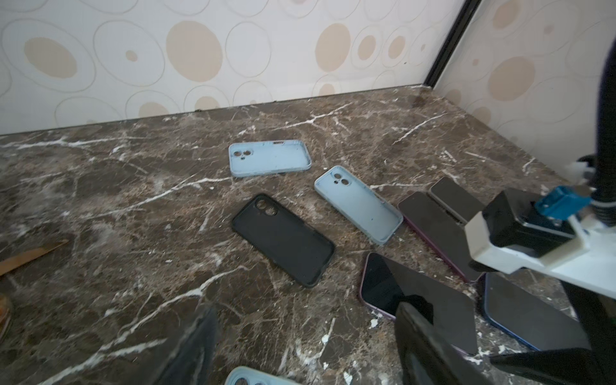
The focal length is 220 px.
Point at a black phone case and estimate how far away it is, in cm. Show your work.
Location: (281, 235)
Edges: (242, 207), (325, 269)
Size in pixels = sqrt((325 - 242)**2 + (269 - 207)**2) = 104 px
Physical size ~ 15.1 cm
Distance from the camera = focal length * physical size / size in pixels = 220 * 15.1 / 104 = 31.9 cm
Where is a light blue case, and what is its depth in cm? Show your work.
Location: (375, 217)
Edges: (325, 172), (393, 233)
Size in pixels = sqrt((393 - 325)**2 + (233 - 172)**2) = 91 px
Physical size ~ 15.3 cm
Distance from the camera = focal length * physical size / size in pixels = 220 * 15.3 / 91 = 37.0 cm
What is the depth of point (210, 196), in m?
0.346
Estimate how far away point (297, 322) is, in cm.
25.3
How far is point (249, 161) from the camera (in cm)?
40.1
